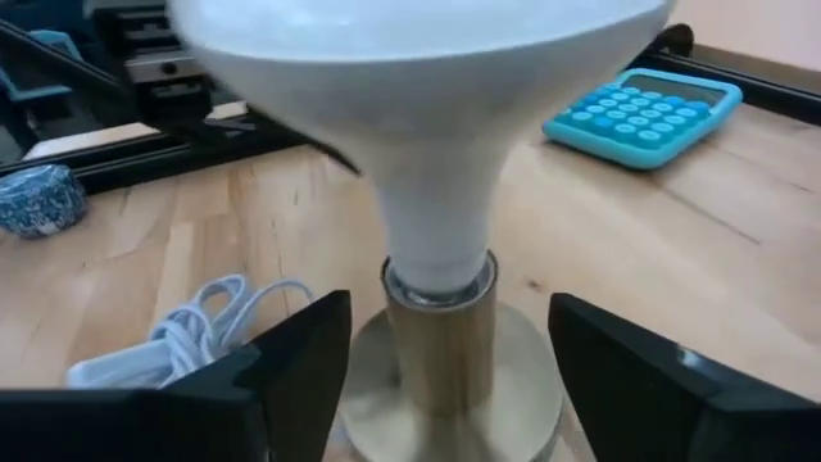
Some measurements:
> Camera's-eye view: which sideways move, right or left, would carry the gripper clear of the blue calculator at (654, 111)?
left
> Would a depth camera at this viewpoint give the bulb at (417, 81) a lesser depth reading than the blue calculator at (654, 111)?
yes
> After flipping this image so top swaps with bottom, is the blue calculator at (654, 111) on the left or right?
right
